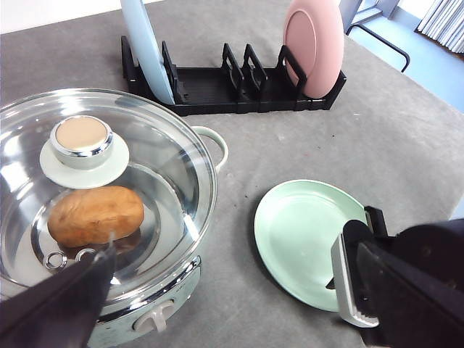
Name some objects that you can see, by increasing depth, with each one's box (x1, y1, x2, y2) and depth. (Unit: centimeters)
glass lid: [0, 88, 216, 302], 42.4 cm
blue plate: [121, 0, 175, 104], 45.0 cm
green plate: [254, 180, 367, 312], 50.4 cm
pink plate: [283, 0, 344, 98], 56.2 cm
black dish rack: [121, 36, 347, 116], 65.7 cm

